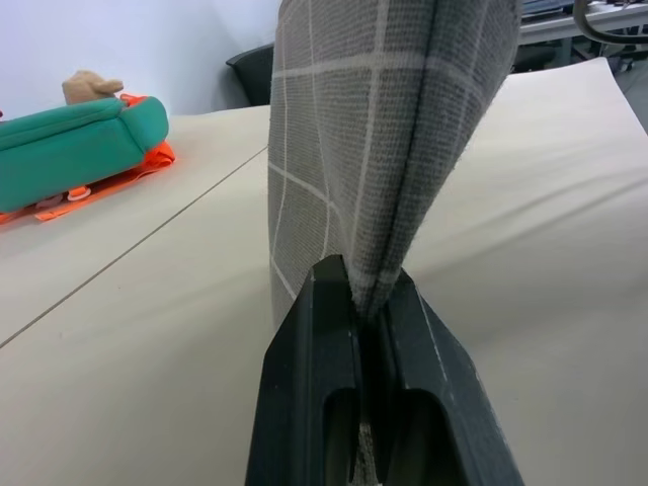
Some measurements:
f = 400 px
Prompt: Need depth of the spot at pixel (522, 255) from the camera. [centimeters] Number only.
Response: 21.9

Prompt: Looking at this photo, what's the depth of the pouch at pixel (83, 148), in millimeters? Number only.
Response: 464

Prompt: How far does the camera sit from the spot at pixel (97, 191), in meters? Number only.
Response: 0.500

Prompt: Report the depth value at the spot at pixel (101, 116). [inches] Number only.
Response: 18.2

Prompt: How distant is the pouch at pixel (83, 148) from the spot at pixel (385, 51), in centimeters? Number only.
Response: 50.0

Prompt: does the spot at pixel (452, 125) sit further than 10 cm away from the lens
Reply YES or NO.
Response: NO.

